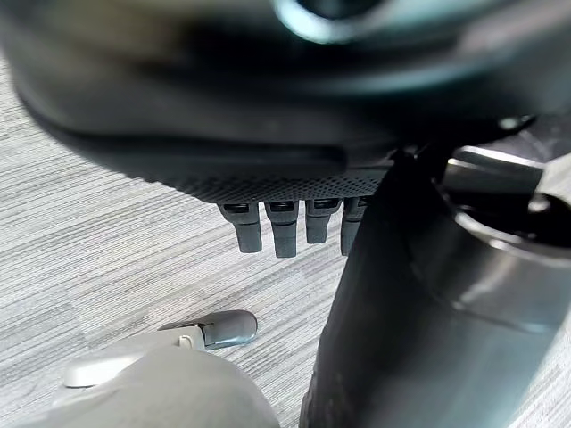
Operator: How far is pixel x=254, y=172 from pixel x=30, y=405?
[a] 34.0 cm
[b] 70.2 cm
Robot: [b] 70.2 cm
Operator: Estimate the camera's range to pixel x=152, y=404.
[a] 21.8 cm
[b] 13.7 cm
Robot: [b] 13.7 cm
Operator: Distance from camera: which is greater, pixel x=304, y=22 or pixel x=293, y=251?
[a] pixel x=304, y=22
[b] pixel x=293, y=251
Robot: [b] pixel x=293, y=251
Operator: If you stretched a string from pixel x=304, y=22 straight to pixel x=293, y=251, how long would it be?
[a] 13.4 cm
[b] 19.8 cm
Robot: [b] 19.8 cm
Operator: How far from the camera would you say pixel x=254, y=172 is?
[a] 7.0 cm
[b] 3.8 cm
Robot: [a] 7.0 cm
